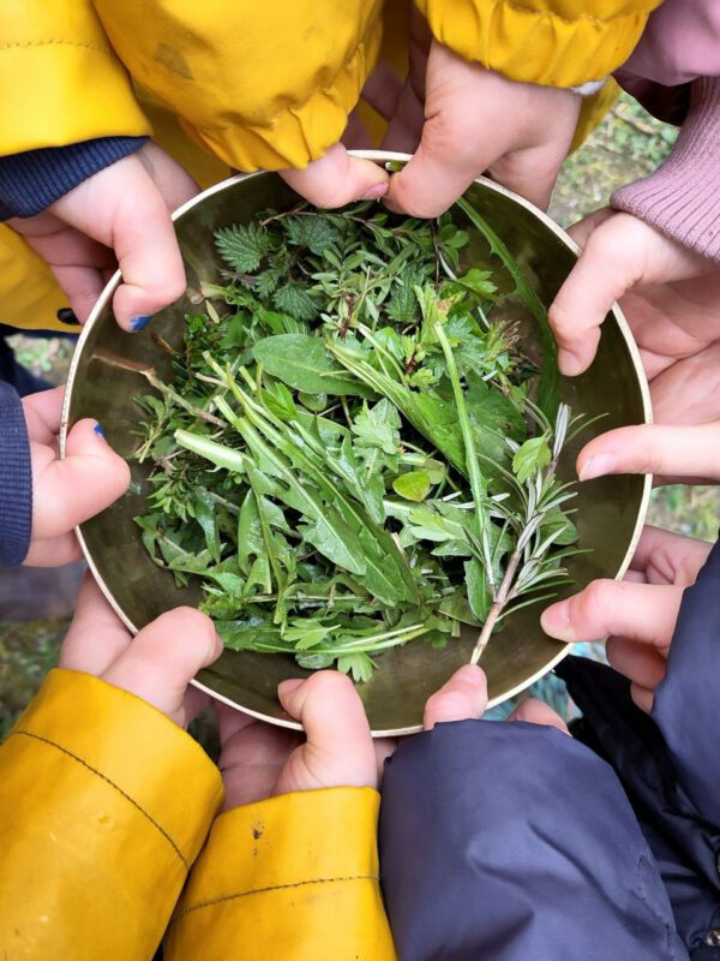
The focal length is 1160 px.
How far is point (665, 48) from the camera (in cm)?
37.4
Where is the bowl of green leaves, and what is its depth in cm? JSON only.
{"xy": [357, 446], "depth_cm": 40.3}
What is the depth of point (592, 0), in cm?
33.0
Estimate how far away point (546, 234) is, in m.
0.386
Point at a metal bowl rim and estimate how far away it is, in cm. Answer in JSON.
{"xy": [382, 160], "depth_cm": 37.9}
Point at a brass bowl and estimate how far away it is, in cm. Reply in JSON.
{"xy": [413, 661], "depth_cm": 41.4}
